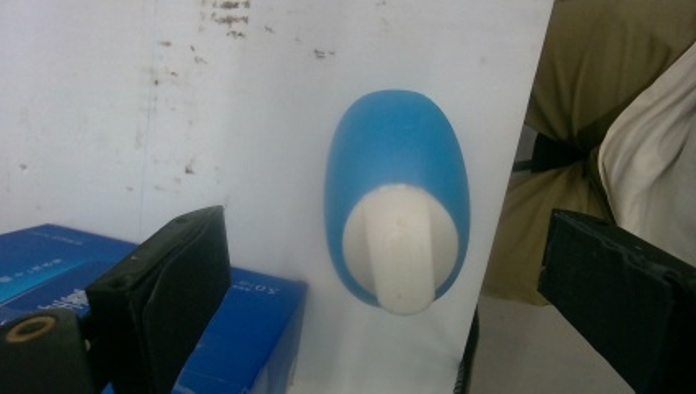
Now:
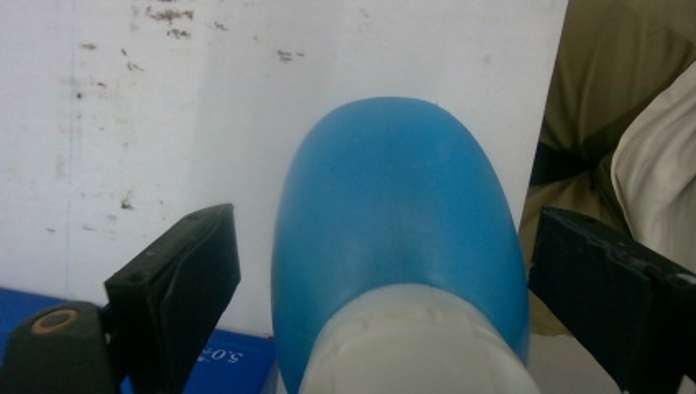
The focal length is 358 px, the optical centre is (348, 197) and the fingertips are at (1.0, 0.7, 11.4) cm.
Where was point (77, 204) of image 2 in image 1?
[151, 168]
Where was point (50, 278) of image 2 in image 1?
[127, 226]
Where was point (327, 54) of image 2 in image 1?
[353, 54]
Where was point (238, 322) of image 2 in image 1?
[274, 268]
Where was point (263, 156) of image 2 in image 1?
[300, 135]
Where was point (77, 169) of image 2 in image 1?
[152, 141]
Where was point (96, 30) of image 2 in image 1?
[171, 30]
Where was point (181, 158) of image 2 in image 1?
[234, 134]
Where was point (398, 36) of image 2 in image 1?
[410, 40]
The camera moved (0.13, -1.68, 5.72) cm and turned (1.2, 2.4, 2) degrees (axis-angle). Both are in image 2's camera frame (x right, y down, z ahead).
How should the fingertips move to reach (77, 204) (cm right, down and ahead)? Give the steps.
Same point in image 1: (151, 168)
Lens distortion: small
With the camera's turn undone = (151, 168) rotated by (-1.2, -2.4, -2) degrees = (130, 182)
Shift in x = 130 - 77 = 53 px
Pixels from centre = 130 - 348 = -218 px
Depth = (focal length * move right - pixels from centre * move ahead) / shift = (358 * 0.13 - (-218) * 5.72) / 53 = (46.54 - (-1246.96)) / 53 = 1293.5 / 53 = 24.4 cm
Right of the camera ~ -18.7 cm
Down from the camera ~ 0.5 cm
From the fingertips = (right, down, depth) - fingertips = (-18.7, 0.5, 24.4) - (1.0, 0.7, 11.4) = (-19.7, -0.2, 13.0) cm
Between the fingers? no
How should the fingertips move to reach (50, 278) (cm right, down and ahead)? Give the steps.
Same point in image 1: (127, 226)
Lens distortion: small
With the camera's turn undone = (127, 226) rotated by (-1.2, -2.4, -2) degrees = (107, 243)
Shift in x = 107 - 50 = 57 px
Pixels from centre = 107 - 348 = -241 px
Depth = (focal length * move right - pixels from centre * move ahead) / shift = (358 * 0.13 - (-241) * 5.72) / 57 = (46.54 - (-1378.52)) / 57 = 1425.06 / 57 = 25.0 cm
Right of the camera ~ -21.1 cm
Down from the camera ~ 5.8 cm
From the fingertips = (right, down, depth) - fingertips = (-21.1, 5.8, 25.0) - (1.0, 0.7, 11.4) = (-22.1, 5.1, 13.6) cm
Between the fingers? no
